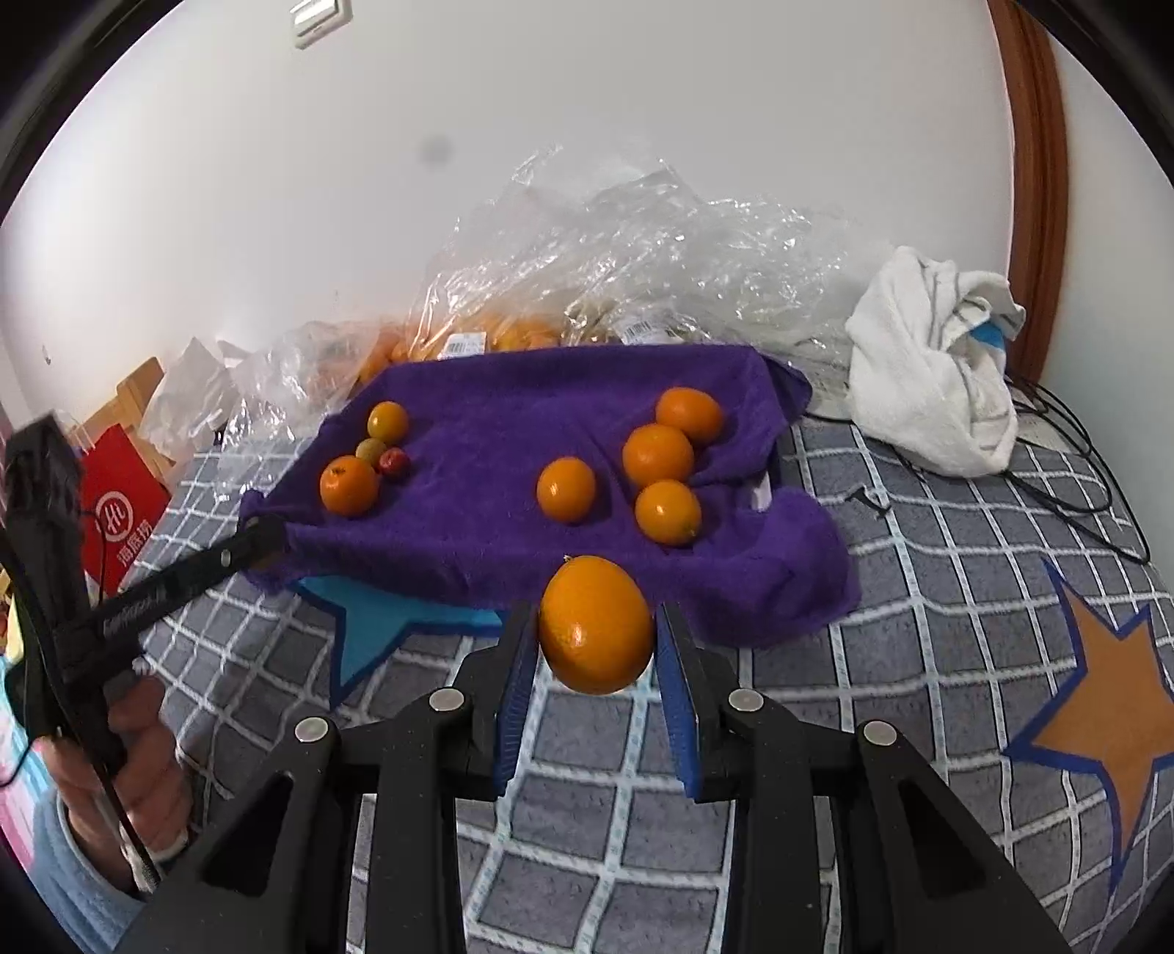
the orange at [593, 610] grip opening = 3 cm
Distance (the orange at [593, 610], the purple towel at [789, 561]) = 10 cm
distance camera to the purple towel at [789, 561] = 17 cm
